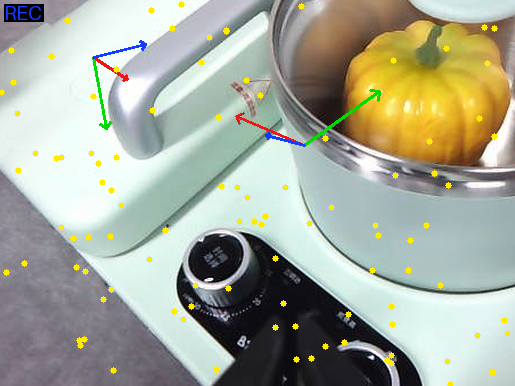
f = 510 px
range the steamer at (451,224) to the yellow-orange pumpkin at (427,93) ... 78 millimetres
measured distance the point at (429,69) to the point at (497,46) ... 40 millimetres
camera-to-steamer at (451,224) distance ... 182 millimetres
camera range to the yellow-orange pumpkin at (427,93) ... 235 millimetres
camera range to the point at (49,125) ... 300 millimetres
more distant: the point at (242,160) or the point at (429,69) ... The point at (242,160)
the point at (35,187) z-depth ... 278 millimetres
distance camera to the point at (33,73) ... 332 millimetres
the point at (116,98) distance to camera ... 253 millimetres
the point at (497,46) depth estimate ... 250 millimetres
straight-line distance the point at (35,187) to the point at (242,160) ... 110 millimetres
